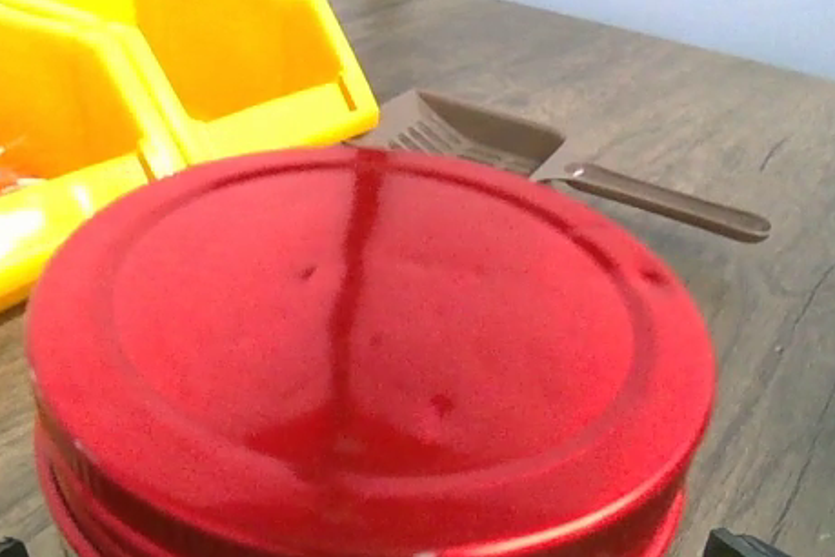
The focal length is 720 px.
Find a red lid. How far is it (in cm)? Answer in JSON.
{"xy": [377, 403], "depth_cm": 5.8}
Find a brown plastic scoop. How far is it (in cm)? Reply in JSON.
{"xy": [421, 121], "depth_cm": 39.1}
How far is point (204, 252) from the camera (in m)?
0.072
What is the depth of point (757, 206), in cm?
36.9
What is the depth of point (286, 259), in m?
0.072
